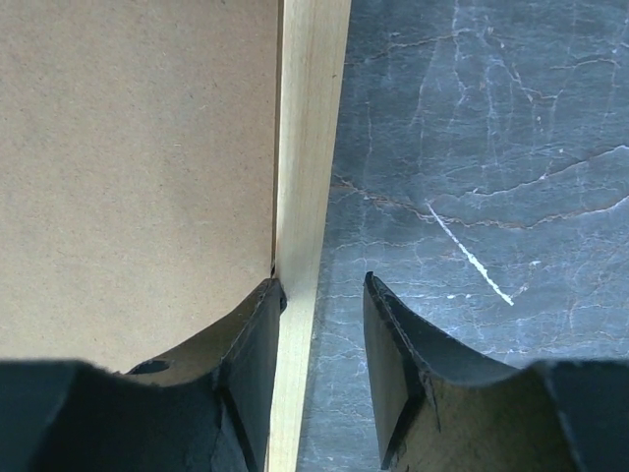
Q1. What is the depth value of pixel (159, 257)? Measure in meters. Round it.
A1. 0.16 m.

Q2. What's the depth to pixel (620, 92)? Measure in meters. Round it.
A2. 0.12 m.

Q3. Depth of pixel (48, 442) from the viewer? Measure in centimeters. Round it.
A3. 3 cm.

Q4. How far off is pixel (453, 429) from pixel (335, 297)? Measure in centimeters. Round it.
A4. 12 cm.

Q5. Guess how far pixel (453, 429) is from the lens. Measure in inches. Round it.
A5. 2 in.

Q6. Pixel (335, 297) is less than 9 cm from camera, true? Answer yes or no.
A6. No.

